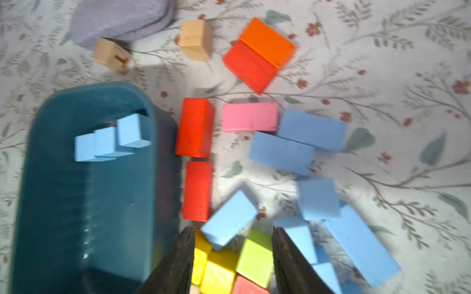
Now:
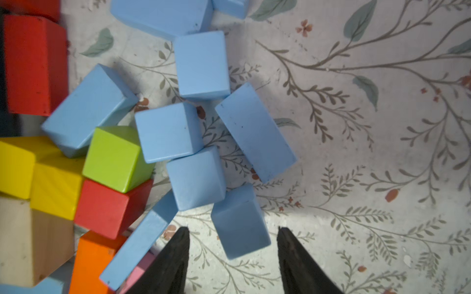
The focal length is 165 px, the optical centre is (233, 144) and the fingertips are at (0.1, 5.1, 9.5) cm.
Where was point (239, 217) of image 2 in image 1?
out of view
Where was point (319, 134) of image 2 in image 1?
[414, 241]
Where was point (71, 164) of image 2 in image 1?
[220, 258]
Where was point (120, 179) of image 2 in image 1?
[262, 277]
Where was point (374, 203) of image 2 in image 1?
out of view
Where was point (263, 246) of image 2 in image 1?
out of view
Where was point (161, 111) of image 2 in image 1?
[293, 231]
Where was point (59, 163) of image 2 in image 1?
[216, 259]
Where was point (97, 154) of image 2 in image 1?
[247, 257]
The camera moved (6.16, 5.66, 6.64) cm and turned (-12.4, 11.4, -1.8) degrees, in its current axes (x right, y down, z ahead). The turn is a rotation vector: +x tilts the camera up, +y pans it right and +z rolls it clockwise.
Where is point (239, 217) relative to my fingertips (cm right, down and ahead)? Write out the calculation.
Match in image 1: out of view, so can't triangulate
Depth ≈ 10.4 cm
Right of the camera ≈ 0.4 cm
Down from the camera ≈ 4.4 cm
From the fingertips = (right, down, depth) - fingertips = (0.4, 4.4, 10.4) - (0.1, 5.1, 9.5) = (0.3, -0.7, 0.9) cm
If I closed now, would that point be between the fingertips? maybe
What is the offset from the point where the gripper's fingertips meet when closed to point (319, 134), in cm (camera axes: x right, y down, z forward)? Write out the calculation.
Match in image 1: (414, 241)
Lens distortion: small, but non-square pixels can throw off triangulation
Depth ≈ 12.4 cm
Right of the camera = (x - centre x) · depth / focal length = (319 - 233) · 12.4 / 165 = 6.5 cm
Down from the camera = (y - centre y) · depth / focal length = (134 - 144) · 12.4 / 165 = -0.8 cm
From the fingertips = (right, down, depth) - fingertips = (6.5, -0.8, 12.4) - (0.1, 5.1, 9.5) = (6.4, -5.9, 2.9) cm
If I closed now, would that point be between the fingertips? no
